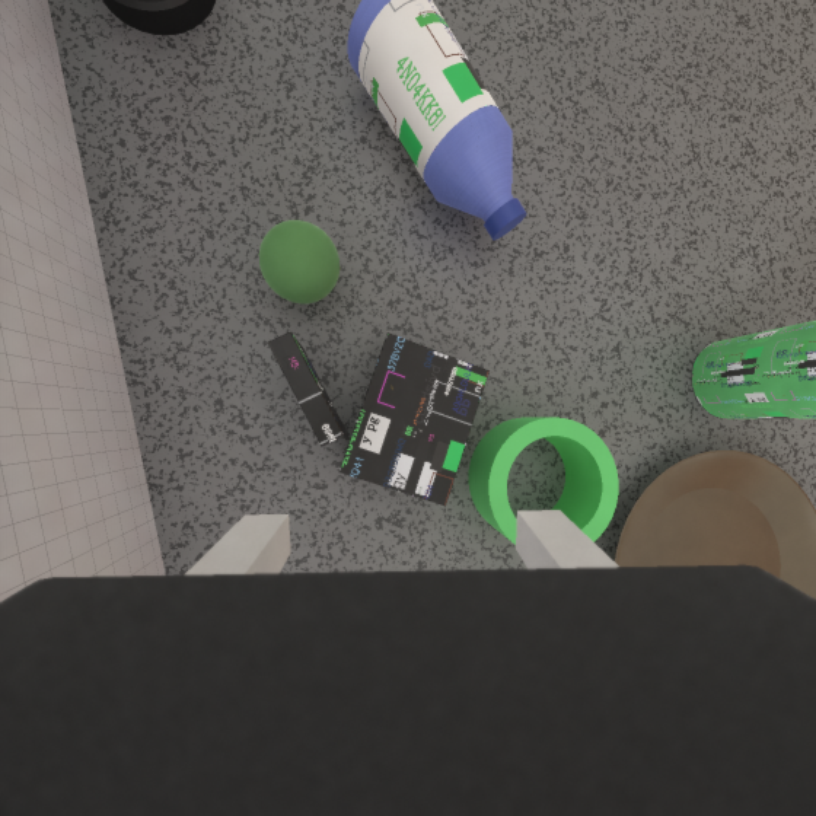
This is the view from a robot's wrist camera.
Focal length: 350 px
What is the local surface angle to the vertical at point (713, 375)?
0°.
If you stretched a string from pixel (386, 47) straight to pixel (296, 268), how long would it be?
7 in.
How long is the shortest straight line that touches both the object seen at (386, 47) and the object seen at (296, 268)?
4 in.
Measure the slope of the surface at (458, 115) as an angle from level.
19°.
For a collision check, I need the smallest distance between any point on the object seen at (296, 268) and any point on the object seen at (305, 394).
1 in.
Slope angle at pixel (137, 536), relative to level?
90°.
